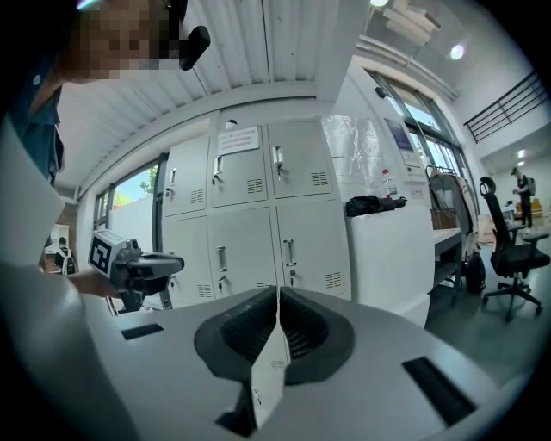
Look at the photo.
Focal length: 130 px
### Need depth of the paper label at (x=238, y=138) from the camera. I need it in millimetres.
Approx. 605 millimetres.

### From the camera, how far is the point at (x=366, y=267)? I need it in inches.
Approx. 19.2 inches.

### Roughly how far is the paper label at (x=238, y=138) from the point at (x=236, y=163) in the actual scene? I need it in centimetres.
Approx. 15.8 centimetres.

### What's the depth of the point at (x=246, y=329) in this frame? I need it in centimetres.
Approx. 6.1 centimetres.

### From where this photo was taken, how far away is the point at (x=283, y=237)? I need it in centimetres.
Approx. 54.1 centimetres.

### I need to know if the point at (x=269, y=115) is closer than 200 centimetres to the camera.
Yes.

